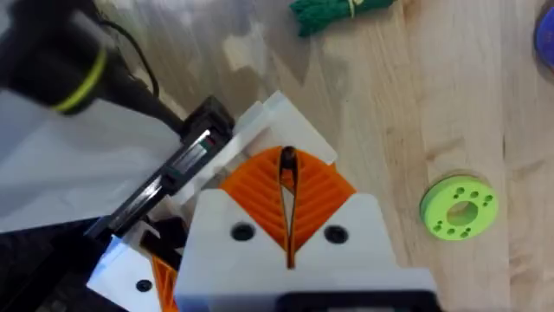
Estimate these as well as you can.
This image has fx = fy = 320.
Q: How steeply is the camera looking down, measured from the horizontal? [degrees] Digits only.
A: 65
